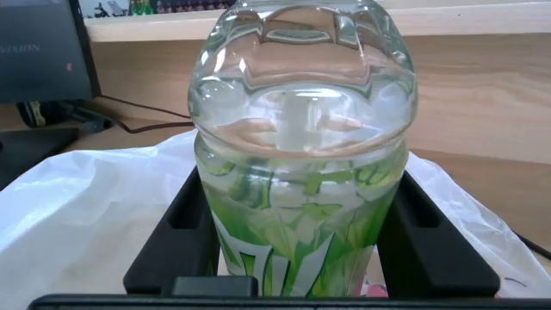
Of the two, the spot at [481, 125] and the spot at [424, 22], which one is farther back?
spot at [481, 125]
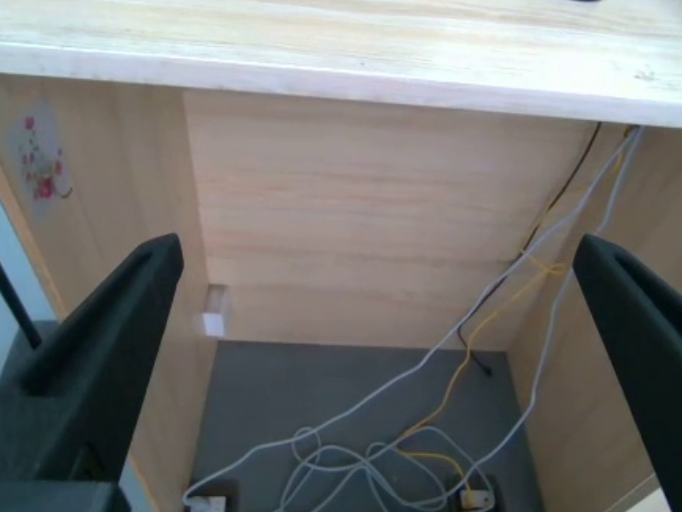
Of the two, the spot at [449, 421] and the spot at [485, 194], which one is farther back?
spot at [449, 421]
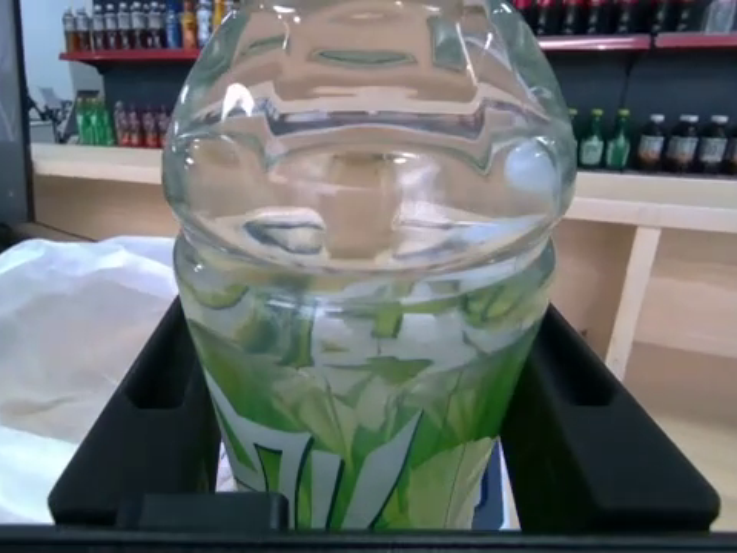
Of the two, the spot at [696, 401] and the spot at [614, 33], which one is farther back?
spot at [614, 33]
